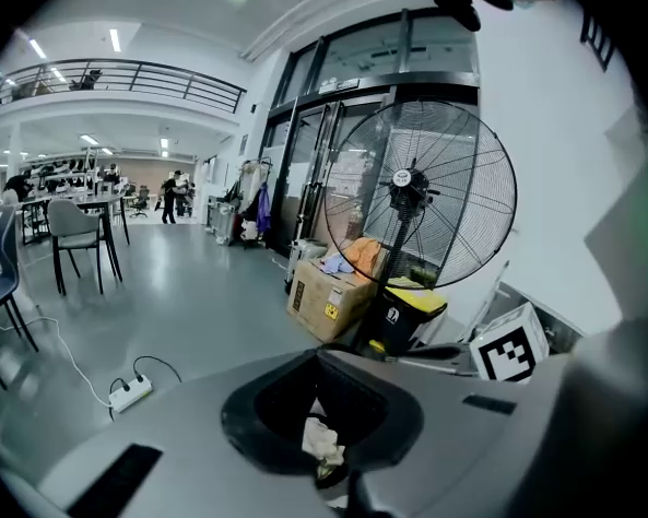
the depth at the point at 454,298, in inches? 41.0 in
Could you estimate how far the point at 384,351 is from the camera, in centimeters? 109.0 cm
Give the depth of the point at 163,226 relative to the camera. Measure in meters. 2.679 m
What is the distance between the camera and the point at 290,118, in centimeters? 254.4 cm
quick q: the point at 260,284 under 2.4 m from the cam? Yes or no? yes
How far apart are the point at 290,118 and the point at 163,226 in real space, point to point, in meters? 3.450 m
